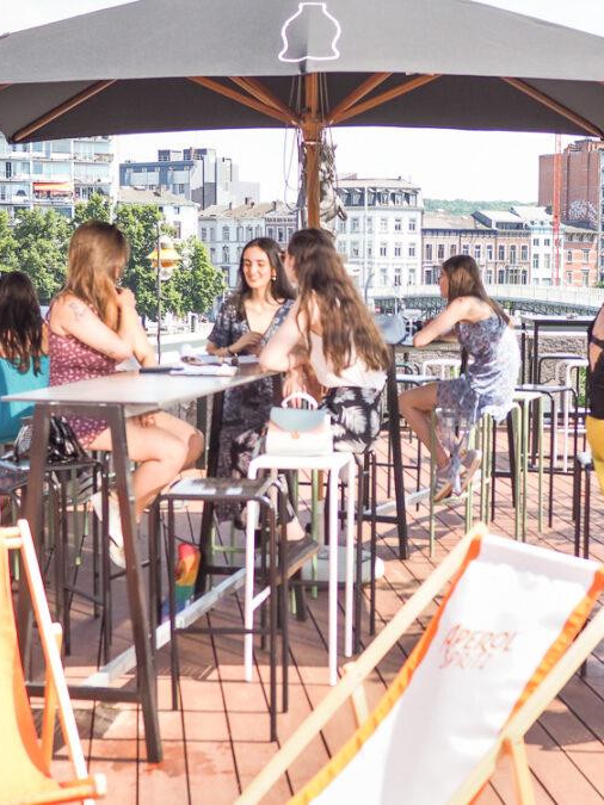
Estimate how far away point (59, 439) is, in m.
4.570
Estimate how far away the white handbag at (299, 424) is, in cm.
402.7
